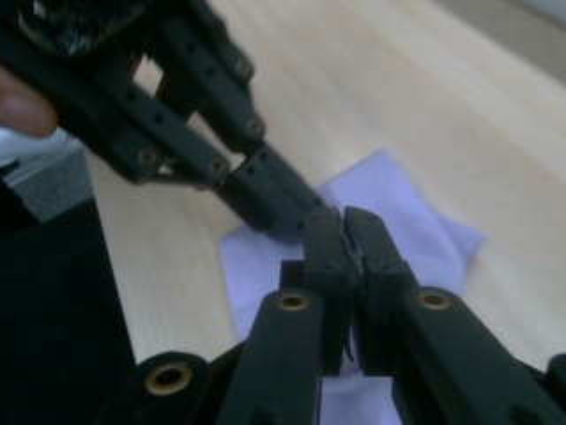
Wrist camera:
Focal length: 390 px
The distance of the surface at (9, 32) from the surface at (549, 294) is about 19.1 centimetres.
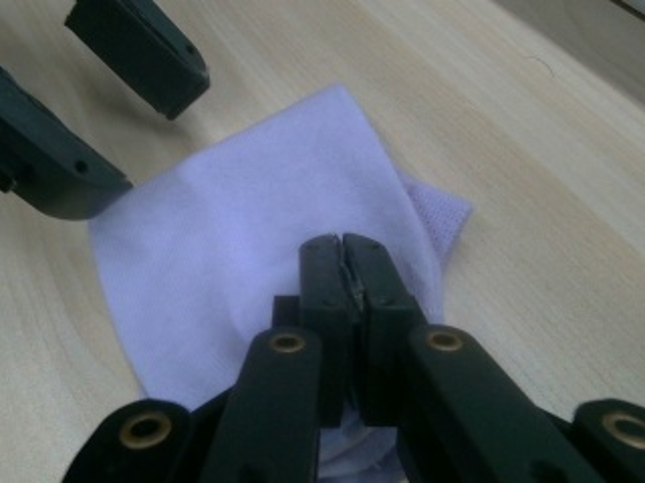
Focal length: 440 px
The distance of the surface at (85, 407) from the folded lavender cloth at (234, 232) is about 6.4 centimetres.
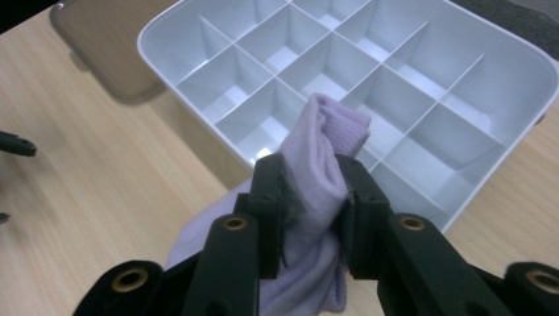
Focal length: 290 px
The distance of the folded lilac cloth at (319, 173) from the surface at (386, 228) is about 2.3 centimetres.
